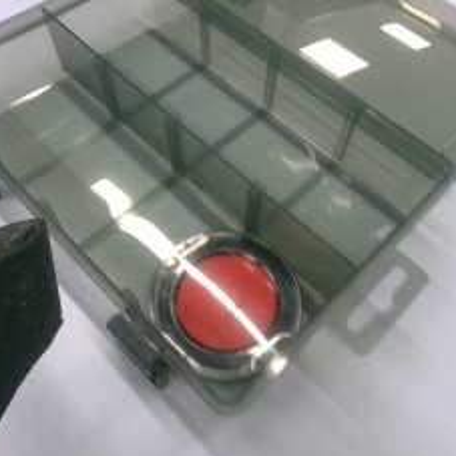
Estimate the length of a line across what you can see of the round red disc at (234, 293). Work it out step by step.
True span ≈ 4.1 cm
Edges: (191, 337), (260, 268)
Span in the image = √((260 - 191)² + (337 - 268)²) = 98 px
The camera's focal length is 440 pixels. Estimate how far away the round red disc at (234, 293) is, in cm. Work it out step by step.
Distance = focal length × true span / span in the image = 440 × 4.1 / 98 = 18.4 cm
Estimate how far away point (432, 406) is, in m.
0.170
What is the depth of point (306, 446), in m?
0.161
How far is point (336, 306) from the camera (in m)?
0.149
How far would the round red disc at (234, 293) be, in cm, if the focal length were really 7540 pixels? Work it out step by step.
Distance = focal length × true span / span in the image = 7540 × 4.1 / 98 = 315.4 cm
